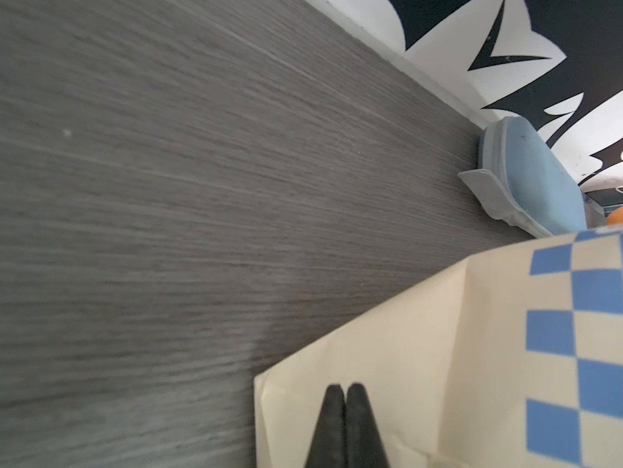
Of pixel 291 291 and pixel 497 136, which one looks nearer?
pixel 291 291

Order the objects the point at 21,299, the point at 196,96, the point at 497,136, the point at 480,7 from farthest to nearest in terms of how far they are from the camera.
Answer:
the point at 497,136 > the point at 480,7 > the point at 196,96 > the point at 21,299

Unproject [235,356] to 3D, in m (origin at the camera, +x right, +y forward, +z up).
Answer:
(-0.031, 0.133, -0.048)

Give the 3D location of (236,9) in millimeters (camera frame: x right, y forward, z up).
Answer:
(-35, 152, 102)

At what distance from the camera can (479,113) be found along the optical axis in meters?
0.326

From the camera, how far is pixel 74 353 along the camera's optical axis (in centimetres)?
10.6

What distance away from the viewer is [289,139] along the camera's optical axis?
16.0 cm

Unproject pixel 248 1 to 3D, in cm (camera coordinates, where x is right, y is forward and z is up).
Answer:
(-3.1, 15.6, 10.9)

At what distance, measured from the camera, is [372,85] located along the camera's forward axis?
0.202 meters

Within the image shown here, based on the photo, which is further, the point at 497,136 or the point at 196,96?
the point at 497,136

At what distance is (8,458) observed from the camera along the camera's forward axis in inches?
3.80

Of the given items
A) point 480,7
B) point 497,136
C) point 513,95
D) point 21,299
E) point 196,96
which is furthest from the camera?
point 513,95

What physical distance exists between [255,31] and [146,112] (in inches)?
2.76

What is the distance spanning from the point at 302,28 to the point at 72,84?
11.6 cm

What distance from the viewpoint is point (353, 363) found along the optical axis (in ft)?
0.434

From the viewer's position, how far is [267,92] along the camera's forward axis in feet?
0.512

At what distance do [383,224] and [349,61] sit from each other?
10.0cm

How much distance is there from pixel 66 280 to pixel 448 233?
22.5 centimetres

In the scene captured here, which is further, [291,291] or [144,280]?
[291,291]

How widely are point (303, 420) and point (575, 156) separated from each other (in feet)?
1.676

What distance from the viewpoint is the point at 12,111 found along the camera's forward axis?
0.343 ft

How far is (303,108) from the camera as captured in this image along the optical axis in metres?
0.168

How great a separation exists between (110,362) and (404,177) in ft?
0.600
